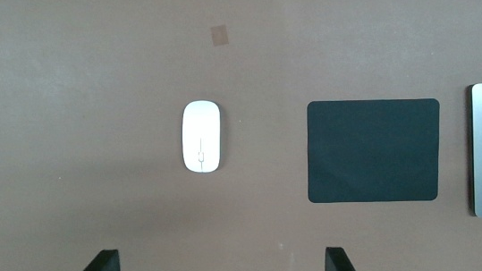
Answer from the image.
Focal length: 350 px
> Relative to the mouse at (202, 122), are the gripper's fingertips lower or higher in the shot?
The gripper's fingertips are lower in the shot.
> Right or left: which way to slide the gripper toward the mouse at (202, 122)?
Left, judging by the image.
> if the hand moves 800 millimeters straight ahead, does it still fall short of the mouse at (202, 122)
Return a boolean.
False
